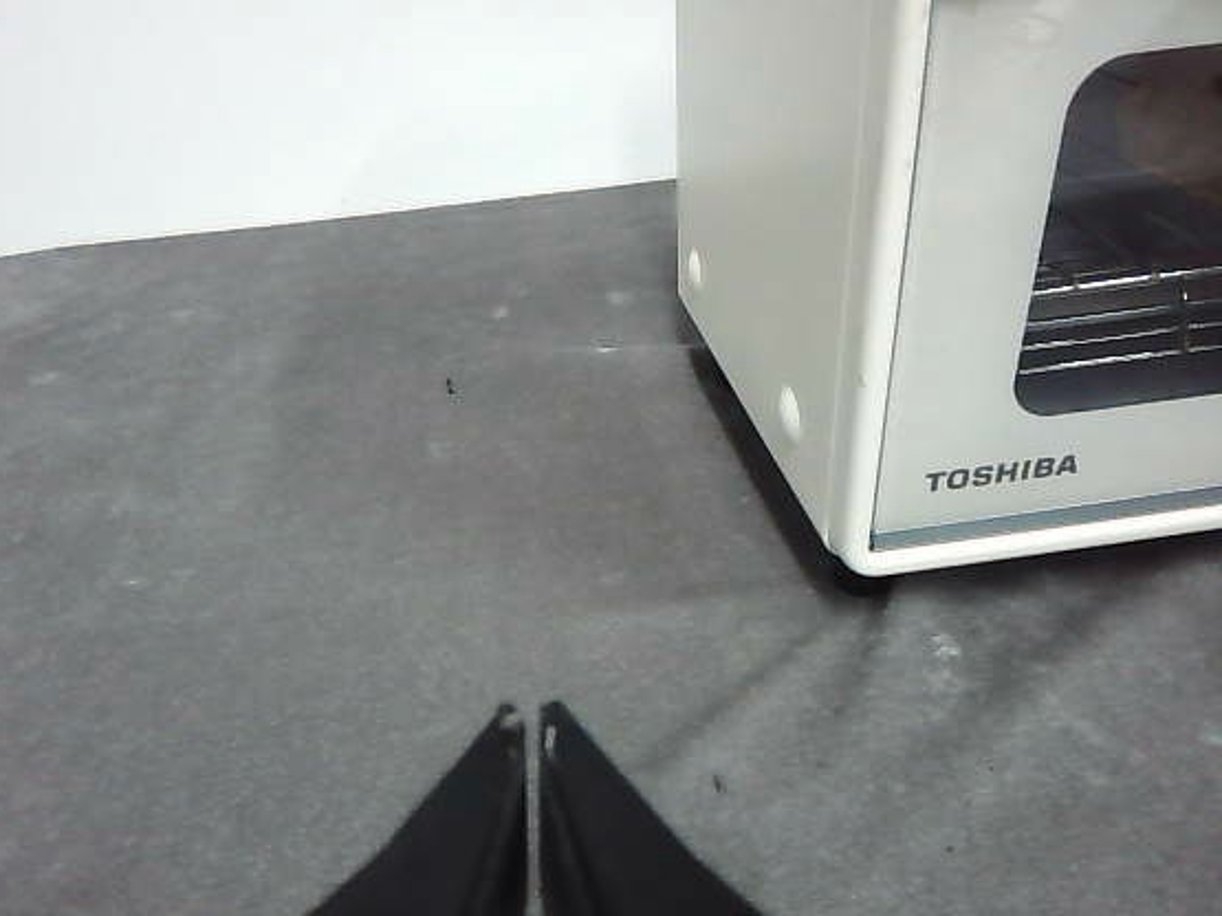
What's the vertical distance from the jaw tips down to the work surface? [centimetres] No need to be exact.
11 centimeters
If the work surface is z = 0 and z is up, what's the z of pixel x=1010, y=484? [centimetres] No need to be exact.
5 centimeters
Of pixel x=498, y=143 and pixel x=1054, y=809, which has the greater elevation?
pixel x=498, y=143
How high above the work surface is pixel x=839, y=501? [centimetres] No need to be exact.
5 centimeters
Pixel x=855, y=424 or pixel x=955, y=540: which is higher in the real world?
pixel x=855, y=424
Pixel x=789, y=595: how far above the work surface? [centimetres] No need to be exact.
0 centimeters
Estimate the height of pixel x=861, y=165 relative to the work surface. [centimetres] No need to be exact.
14 centimeters
